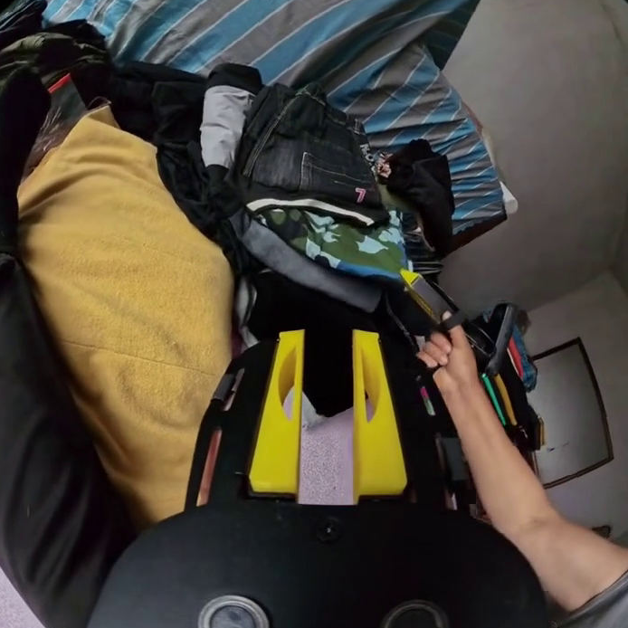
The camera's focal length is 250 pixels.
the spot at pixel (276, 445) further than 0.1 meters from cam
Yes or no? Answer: no
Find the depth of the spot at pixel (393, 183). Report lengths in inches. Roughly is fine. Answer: 30
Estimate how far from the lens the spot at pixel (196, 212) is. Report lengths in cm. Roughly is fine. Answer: 38
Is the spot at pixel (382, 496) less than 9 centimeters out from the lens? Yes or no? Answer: yes
